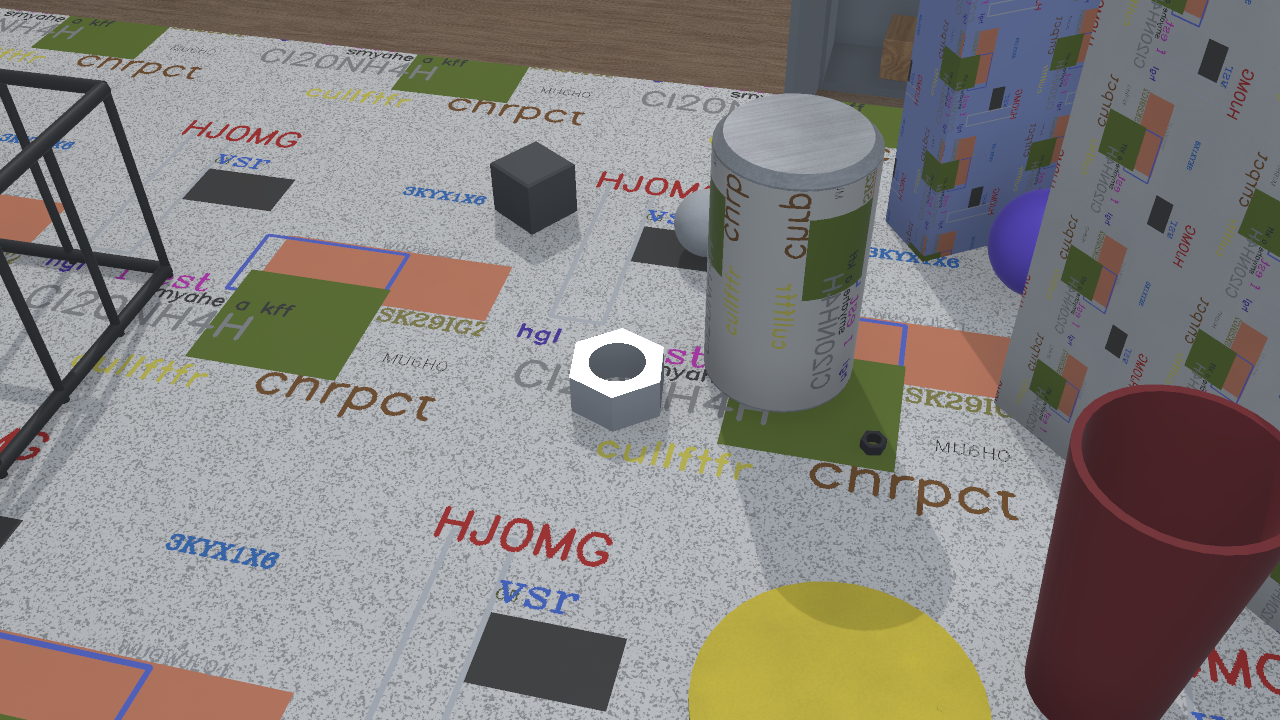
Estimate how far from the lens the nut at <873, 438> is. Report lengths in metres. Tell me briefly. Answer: That's 0.503m.
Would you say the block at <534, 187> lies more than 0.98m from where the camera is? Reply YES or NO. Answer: NO
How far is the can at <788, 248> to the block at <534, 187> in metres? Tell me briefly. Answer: 0.185m
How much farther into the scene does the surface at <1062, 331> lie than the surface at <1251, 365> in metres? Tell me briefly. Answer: By about 0.070m.
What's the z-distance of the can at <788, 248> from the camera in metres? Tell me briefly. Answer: Estimated at 0.454m.
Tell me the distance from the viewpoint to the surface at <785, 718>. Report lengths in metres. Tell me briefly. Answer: 0.404m from the camera.
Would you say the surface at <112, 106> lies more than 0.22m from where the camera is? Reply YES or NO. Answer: YES
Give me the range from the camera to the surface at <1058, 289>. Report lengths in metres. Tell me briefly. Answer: Depth: 0.461m.
